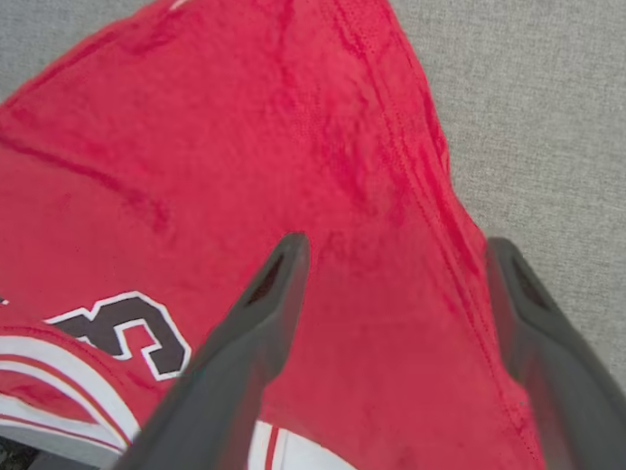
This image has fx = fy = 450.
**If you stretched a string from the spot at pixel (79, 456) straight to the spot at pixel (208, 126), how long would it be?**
~0.193 m.

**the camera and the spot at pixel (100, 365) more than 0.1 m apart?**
Yes.

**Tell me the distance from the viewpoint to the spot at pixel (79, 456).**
~0.261 m.

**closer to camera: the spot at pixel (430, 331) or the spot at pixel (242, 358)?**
The spot at pixel (242, 358).

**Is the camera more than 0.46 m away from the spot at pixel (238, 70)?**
No.

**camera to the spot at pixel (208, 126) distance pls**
~0.205 m.

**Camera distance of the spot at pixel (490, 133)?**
~0.184 m.

